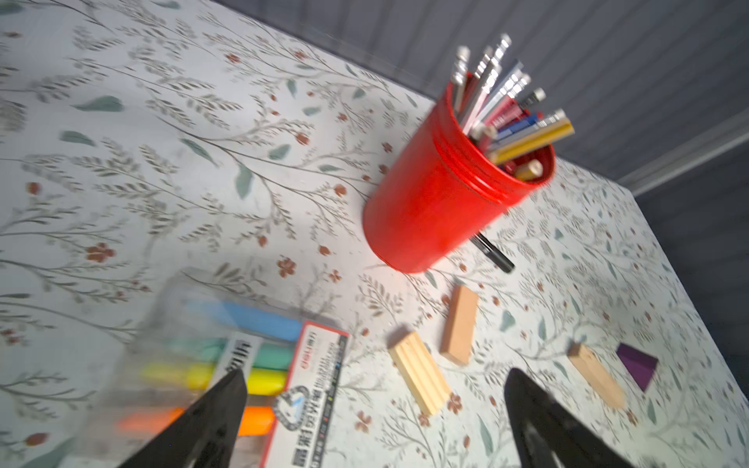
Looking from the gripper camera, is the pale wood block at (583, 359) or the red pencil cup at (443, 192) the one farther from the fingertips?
The pale wood block

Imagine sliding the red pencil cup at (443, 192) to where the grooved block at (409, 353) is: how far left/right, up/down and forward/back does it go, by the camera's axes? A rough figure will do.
Left: 1 inch, down: 5 inches, forward: 2 inches

